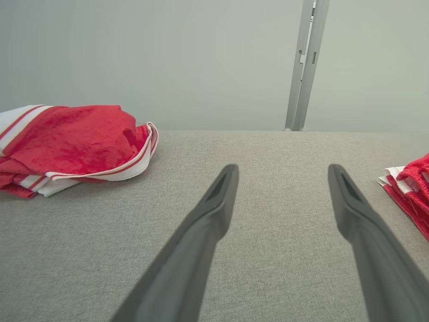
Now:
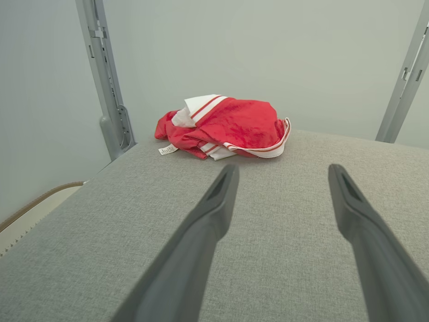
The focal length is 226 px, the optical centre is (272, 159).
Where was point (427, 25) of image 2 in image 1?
[313, 6]
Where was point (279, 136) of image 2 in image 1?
[135, 149]
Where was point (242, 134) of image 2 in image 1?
[78, 155]
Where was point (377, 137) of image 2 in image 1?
[287, 124]
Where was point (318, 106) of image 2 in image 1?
[219, 99]
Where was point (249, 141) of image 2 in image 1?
[90, 162]
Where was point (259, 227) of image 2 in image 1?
[92, 290]
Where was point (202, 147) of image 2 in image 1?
[21, 182]
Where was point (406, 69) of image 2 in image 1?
[301, 52]
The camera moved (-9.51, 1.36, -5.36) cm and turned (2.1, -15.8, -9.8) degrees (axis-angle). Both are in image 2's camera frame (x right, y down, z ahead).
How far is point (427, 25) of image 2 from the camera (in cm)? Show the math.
In image 1: (313, 6)
Lens distortion: too large to triangulate
Depth ~ 63.6 cm
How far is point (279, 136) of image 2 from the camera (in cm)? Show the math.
In image 1: (135, 149)
Lens distortion: small
Corrected for the turn = (135, 149) rotated by (-2.1, 15.8, 9.8) degrees = (212, 142)
Shift in x = 212 - 279 = -67 px
Pixels from centre = 212 - 272 = -60 px
Depth = (focal length * move right - pixels from centre * move ahead) / shift = (226 * (-9.51) - (-60) * (-5.36)) / (-67) = (-2149.26 - 321.6) / (-67) = -2470.86 / (-67) = 36.9 cm
